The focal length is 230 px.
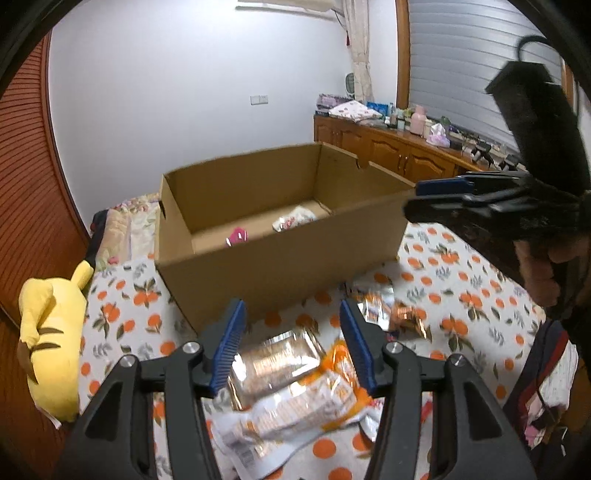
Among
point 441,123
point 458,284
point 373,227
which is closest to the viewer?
point 373,227

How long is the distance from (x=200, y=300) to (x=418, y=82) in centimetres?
218.0

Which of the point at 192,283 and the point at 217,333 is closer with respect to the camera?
the point at 217,333

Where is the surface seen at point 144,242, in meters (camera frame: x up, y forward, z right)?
(0.013, 0.814, -0.631)

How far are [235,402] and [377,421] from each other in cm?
13.1

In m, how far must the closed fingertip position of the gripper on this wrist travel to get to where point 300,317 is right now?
0.140

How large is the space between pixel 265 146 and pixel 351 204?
198.3 centimetres

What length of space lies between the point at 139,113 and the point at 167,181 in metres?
1.769

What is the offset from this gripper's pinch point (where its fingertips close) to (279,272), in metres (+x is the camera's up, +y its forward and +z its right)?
(0.008, 0.089, -0.014)

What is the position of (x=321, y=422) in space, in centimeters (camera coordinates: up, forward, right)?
(-15.2, 15.0, 2.4)

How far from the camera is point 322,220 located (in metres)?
0.203

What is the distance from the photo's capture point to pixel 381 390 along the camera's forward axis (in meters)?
0.062

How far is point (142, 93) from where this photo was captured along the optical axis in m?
1.231

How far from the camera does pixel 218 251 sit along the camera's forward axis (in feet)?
0.555

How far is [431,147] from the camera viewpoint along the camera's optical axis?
1160 millimetres

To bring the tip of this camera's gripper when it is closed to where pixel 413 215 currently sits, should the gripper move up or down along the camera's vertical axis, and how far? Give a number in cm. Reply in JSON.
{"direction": "up", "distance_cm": 5.6}

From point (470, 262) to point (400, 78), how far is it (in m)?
1.940

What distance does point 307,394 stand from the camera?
0.544 ft

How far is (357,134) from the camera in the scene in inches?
66.81

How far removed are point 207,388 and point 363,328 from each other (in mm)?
67

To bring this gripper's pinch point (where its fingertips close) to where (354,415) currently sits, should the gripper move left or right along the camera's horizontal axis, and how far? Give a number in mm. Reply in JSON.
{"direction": "right", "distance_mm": 54}

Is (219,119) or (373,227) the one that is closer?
(373,227)

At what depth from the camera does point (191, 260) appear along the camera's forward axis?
162 mm

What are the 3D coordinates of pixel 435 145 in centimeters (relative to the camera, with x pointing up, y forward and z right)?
(66.4, 119.1, 95.0)

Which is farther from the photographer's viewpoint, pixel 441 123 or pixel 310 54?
pixel 310 54

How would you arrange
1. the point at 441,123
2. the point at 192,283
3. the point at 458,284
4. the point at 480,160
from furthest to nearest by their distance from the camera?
the point at 441,123 → the point at 480,160 → the point at 458,284 → the point at 192,283

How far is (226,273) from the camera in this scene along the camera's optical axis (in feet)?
0.613
